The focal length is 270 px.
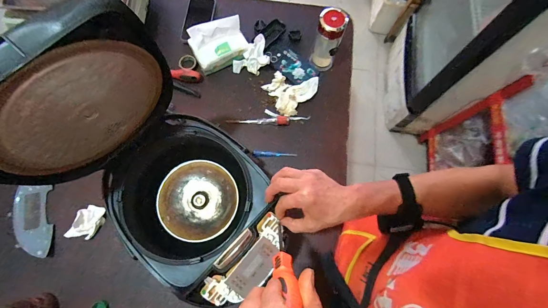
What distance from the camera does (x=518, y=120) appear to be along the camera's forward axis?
941 mm

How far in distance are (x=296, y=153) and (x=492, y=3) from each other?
3.395ft

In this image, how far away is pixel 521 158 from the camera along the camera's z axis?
34.4cm

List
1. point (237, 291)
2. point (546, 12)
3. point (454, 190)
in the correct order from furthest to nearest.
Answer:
point (546, 12) > point (237, 291) > point (454, 190)

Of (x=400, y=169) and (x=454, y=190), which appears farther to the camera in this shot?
(x=400, y=169)

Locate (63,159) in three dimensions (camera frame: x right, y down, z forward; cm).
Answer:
(-31.8, 0.8, 40.2)

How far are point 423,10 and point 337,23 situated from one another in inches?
44.18

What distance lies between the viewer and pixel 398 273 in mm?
385

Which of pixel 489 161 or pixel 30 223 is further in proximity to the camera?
pixel 489 161

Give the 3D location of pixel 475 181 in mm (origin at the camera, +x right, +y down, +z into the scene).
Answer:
(290, 40, 385)

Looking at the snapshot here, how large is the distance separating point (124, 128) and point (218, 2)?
0.561 meters

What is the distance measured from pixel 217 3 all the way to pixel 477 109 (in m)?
1.150

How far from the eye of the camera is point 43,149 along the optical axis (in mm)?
364

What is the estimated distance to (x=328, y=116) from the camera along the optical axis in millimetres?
720

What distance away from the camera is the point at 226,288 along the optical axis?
16.95 inches

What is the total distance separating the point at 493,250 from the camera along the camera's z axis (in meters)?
0.255

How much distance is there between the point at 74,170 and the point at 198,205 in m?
0.244

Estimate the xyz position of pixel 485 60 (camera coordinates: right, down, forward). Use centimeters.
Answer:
(70.3, -31.1, 88.7)

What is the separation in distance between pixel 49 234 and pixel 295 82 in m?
0.708

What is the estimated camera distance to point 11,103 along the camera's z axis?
29.0 centimetres

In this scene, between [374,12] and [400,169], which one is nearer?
[400,169]

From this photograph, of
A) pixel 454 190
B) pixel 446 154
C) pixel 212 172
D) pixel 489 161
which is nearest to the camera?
pixel 454 190

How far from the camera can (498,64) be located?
35.04 inches
